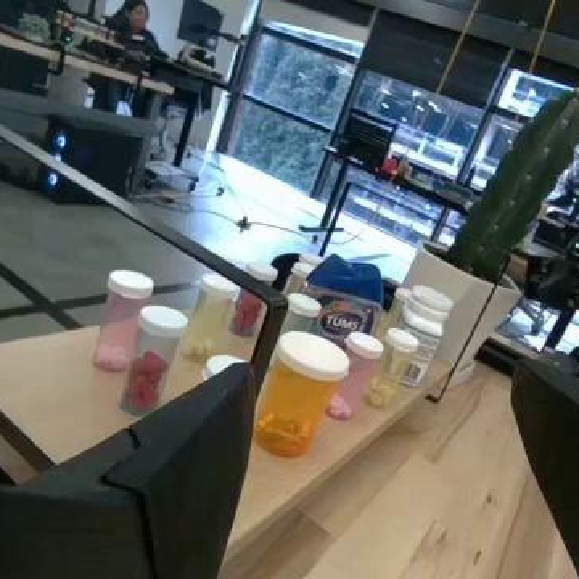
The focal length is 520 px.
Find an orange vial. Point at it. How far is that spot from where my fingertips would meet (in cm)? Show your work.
Where the fingertips would meet: at (384, 385), depth: about 11.0 cm
Orange vial: at (311, 362), depth: about 30.0 cm
Forward = object depth - fingertip depth = 30.0 - 11.0 = 19.0 cm
Right of the fingertips: about -2.4 cm
Down from the fingertips: about 2.0 cm
Total distance = sqrt(forward^2 + right^2 + down^2) = sqrt(19.0^2 + (-2.4)^2 + 2.0^2) = 19.3 cm
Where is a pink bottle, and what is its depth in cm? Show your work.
Location: (129, 287)
Edge pixels: (113, 370), (132, 272)
Size in the image = sqrt((132 - 113)^2 + (370 - 272)^2) = 100 px
Real size: about 6.5 cm
Depth = focal length * real size / size in the image = 520 * 6.5 / 100 = 33.8 cm
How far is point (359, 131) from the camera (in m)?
4.45
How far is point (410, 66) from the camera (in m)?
4.62
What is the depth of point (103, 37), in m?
3.27
